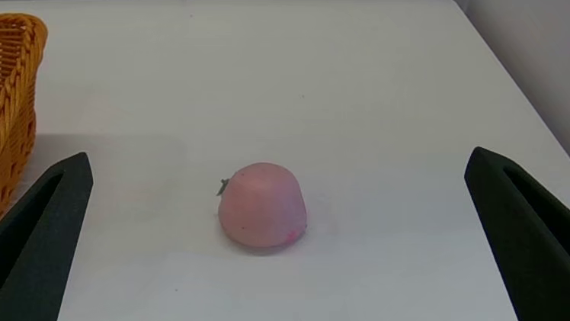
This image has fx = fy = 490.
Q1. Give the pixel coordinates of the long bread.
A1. I don't see any long bread in this image.

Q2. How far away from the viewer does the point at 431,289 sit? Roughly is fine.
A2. roughly 31 centimeters

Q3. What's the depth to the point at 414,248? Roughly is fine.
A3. roughly 33 centimeters

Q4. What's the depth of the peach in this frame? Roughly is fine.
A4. roughly 30 centimeters

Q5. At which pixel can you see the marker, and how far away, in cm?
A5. I can't see the marker here.

